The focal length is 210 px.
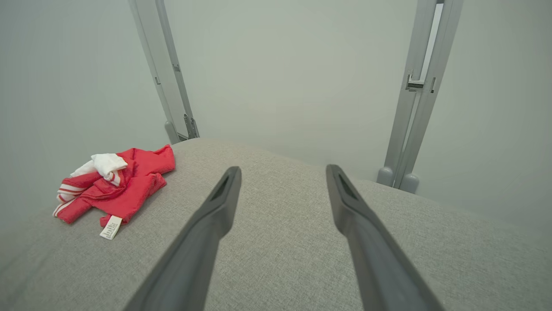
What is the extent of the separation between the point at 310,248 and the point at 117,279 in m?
0.232

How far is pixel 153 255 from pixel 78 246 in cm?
12.8

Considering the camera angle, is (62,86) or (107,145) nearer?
(62,86)

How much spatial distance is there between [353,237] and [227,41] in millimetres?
861

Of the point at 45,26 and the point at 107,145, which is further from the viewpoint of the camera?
the point at 107,145

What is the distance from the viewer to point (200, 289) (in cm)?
6.2

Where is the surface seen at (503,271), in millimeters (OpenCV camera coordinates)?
(247, 128, 218)

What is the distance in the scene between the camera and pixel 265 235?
279 mm

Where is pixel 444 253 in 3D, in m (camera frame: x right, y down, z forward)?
(0.197, 0.116, 0.243)

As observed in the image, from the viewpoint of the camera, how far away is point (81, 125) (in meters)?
0.803

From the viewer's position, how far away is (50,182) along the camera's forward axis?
762mm

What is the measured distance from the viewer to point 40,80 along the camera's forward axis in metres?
0.679

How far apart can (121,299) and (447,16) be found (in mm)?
700

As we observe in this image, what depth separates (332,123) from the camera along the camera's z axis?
2.184 feet

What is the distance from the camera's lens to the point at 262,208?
32.1 cm

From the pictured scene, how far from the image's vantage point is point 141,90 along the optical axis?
948mm

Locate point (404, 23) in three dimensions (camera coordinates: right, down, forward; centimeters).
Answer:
(28.3, -28.8, 46.0)

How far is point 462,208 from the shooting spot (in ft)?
1.777

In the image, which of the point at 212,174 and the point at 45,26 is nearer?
the point at 212,174

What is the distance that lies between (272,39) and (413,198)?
1.952 ft

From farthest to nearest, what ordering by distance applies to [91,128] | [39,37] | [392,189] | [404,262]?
[91,128] → [39,37] → [392,189] → [404,262]

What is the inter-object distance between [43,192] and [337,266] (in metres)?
1.059

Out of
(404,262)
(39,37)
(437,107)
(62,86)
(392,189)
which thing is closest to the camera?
(404,262)
